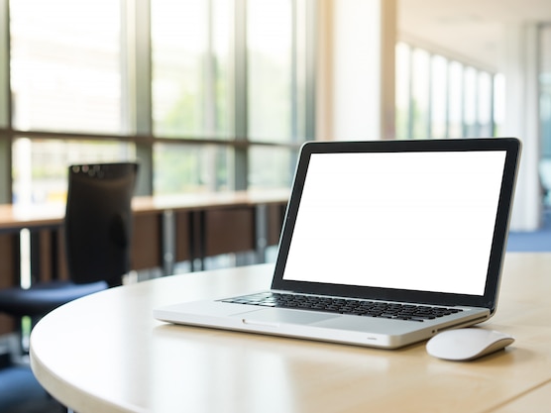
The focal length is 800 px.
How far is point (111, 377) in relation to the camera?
79 centimetres

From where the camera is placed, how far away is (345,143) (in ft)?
4.07

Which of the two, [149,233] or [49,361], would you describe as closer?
[49,361]

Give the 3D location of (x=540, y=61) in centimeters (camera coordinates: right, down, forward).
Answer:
(366, -200, 1106)

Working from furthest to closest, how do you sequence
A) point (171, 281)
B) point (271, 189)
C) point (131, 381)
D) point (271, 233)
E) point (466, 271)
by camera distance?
1. point (271, 189)
2. point (271, 233)
3. point (171, 281)
4. point (466, 271)
5. point (131, 381)

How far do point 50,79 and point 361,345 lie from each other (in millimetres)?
4336

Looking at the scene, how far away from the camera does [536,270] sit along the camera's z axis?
1.59 metres

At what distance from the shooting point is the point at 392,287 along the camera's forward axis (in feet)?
3.60

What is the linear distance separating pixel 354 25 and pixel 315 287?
6350 millimetres

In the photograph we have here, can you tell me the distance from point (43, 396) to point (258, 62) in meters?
4.27

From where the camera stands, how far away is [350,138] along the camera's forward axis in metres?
7.35

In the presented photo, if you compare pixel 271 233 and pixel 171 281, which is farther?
pixel 271 233

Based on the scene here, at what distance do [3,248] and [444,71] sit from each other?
10231 mm

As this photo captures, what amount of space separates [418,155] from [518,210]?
10420mm

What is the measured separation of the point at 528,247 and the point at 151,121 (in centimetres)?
539

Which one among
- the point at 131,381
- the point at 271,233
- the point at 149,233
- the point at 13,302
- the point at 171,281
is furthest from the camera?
the point at 271,233

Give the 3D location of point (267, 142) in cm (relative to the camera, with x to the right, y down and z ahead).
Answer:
(-7, -55, 692)

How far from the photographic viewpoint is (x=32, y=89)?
474cm

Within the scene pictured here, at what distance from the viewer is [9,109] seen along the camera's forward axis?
4505mm

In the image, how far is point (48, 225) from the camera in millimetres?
3336

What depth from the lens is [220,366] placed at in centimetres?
83

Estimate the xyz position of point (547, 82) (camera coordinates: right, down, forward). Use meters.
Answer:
(5.26, -2.40, 15.48)

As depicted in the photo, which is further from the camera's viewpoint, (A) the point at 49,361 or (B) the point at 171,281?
(B) the point at 171,281
